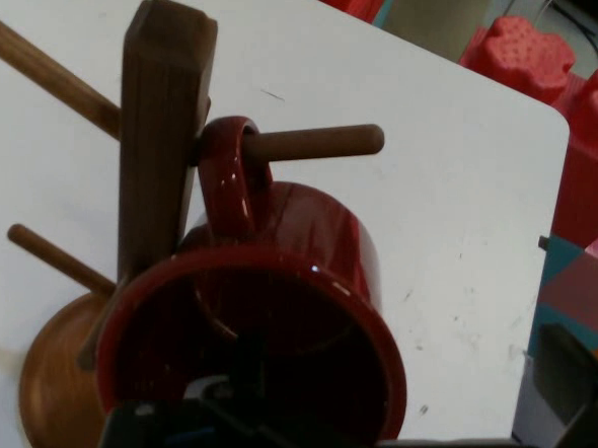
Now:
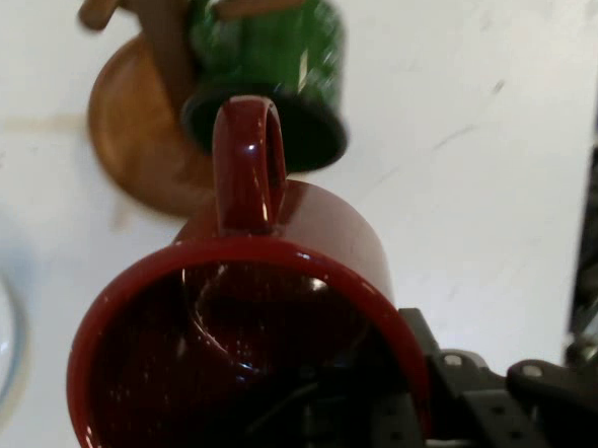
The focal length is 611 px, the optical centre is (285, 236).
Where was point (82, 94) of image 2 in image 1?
[27, 333]
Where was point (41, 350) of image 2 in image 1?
out of view
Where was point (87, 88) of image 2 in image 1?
[34, 328]
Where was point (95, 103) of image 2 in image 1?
[38, 348]
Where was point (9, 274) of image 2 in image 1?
out of view
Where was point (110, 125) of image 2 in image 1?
[47, 373]
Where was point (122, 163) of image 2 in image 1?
[45, 416]
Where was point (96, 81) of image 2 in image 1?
[47, 326]
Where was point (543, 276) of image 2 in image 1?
out of view
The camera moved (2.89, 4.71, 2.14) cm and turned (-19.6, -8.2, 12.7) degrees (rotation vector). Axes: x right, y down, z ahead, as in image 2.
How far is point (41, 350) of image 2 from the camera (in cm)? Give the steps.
Match in image 1: out of view, so can't triangulate
Depth by eye ~ 39.9 cm
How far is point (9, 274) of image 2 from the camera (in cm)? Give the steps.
Match in image 1: out of view, so can't triangulate
Depth by eye ~ 41.1 cm
